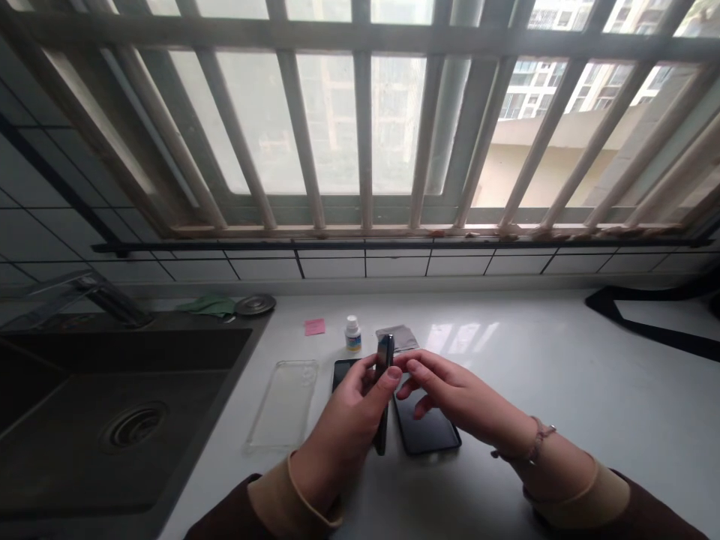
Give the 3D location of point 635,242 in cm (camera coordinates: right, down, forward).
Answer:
(64.4, -8.6, 50.9)

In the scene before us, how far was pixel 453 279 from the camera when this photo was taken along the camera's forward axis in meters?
0.596

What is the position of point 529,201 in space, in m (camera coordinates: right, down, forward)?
(1.264, -0.682, 1.685)

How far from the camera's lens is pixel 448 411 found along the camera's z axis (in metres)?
0.242

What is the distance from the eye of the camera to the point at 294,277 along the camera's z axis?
0.600 metres

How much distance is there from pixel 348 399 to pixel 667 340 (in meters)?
0.677

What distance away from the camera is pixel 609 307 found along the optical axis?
516 mm

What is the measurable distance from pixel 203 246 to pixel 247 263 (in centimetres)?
9.3

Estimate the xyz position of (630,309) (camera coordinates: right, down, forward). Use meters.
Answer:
(0.593, 0.116, 0.476)

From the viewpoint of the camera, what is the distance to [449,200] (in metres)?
0.569

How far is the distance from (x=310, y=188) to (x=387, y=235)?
190 millimetres

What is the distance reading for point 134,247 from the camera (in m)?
0.533

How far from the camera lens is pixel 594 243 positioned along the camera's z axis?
0.513 m

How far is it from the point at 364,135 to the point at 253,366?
0.549 meters

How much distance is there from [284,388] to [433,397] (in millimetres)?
254

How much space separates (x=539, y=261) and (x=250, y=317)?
2.357 ft

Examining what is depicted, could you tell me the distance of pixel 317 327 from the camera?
20.01 inches

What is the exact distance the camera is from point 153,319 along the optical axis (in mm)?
557
